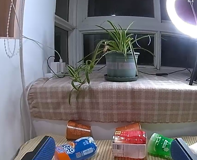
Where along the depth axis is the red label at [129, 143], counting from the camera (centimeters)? 34.2 cm or so.
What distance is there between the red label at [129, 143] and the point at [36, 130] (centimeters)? Just about 40.8 cm.
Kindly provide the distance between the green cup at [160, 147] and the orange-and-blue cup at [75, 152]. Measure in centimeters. 24.0 cm or so.
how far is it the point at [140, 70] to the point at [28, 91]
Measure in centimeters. I get 87.9 cm.
